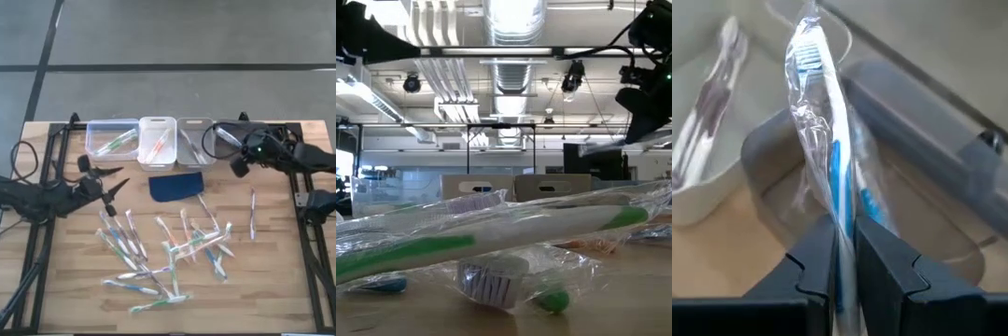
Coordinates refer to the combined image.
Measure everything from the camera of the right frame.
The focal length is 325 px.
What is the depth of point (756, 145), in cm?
20.9
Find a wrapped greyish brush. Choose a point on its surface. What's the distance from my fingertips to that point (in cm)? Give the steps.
Where the fingertips would meet: at (850, 230), depth ≈ 10.9 cm
Wrapped greyish brush: at (704, 102), depth ≈ 26.6 cm
Ahead = object depth − fingertip depth = 26.6 − 10.9 = 15.7 cm
Right of the fingertips ≈ -10.5 cm
Down from the fingertips ≈ -7.8 cm
Straight-line distance = √(ahead² + right² + down²) = √(15.7² + (-10.5)² + (-7.8)²) = 20.4 cm
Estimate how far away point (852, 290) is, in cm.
9.2
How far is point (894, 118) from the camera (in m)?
0.252
